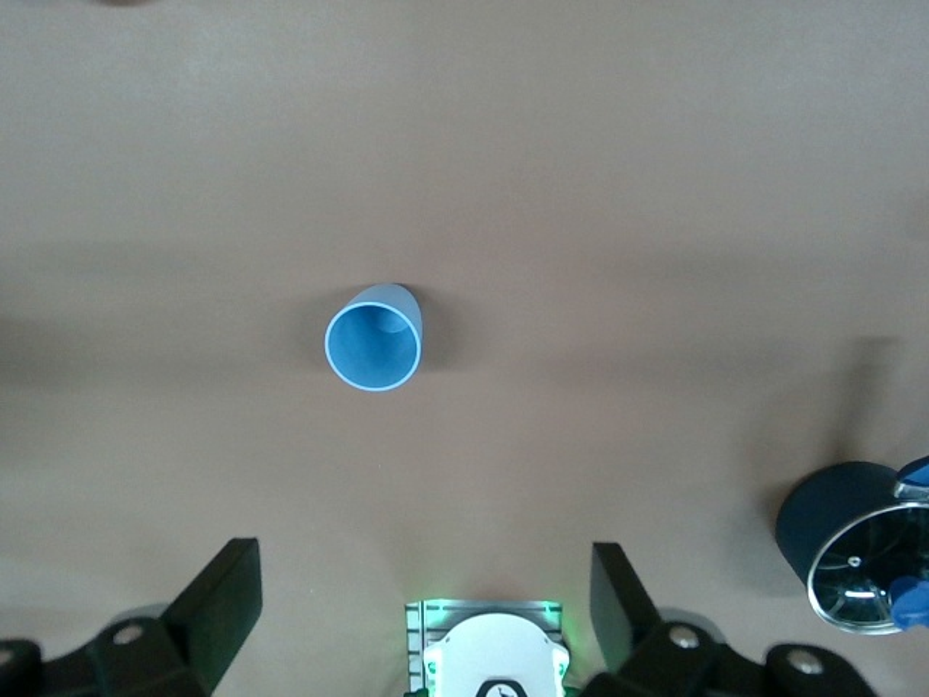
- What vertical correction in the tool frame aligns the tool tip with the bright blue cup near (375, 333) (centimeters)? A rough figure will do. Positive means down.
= -3
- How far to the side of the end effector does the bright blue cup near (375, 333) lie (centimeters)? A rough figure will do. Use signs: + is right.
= -7
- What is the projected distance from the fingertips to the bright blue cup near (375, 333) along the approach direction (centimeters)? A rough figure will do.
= 38
